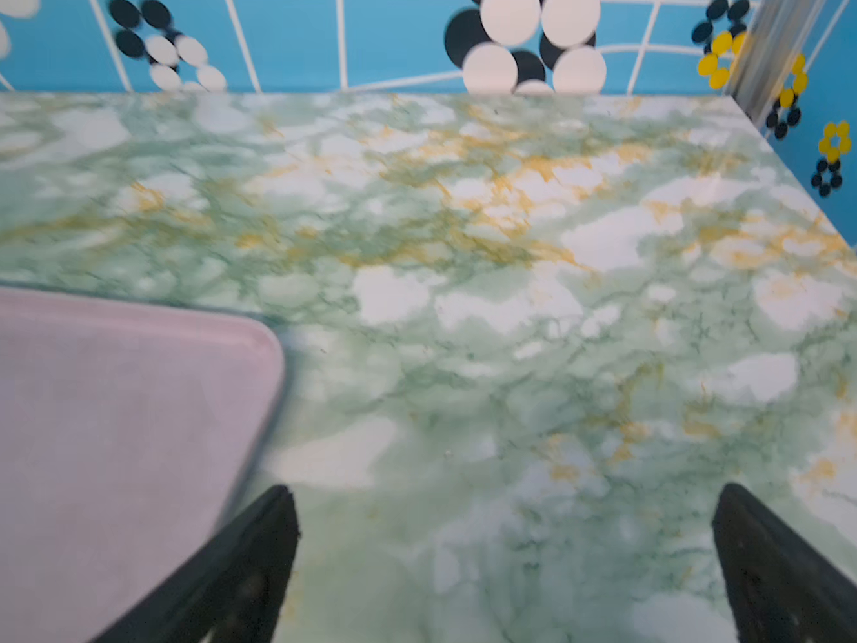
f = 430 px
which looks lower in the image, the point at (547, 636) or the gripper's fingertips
the point at (547, 636)
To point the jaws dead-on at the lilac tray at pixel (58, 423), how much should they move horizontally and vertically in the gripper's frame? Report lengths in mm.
195 mm to the left, then 57 mm down
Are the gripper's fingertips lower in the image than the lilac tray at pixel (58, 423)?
yes
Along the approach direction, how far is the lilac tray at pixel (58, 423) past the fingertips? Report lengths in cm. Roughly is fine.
8 cm
